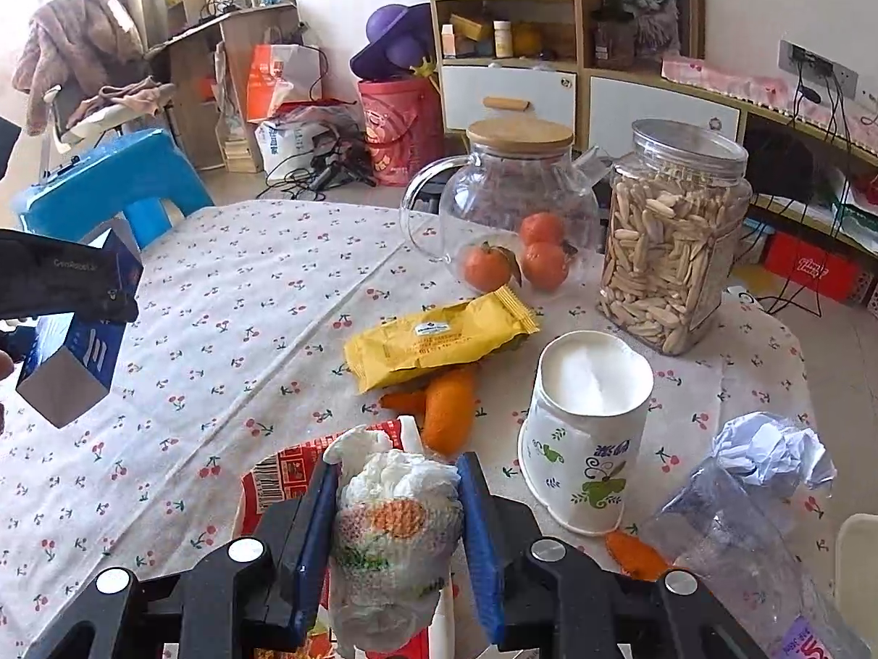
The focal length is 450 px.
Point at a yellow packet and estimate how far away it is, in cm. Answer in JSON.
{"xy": [421, 343], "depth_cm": 29.9}
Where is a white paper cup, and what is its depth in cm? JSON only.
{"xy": [579, 444], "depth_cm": 17.6}
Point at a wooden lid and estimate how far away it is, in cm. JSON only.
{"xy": [510, 133], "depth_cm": 29.8}
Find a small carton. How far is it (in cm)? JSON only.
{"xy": [67, 372], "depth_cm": 18.0}
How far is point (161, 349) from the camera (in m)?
0.356
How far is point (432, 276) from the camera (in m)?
0.384
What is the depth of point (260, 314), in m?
0.370
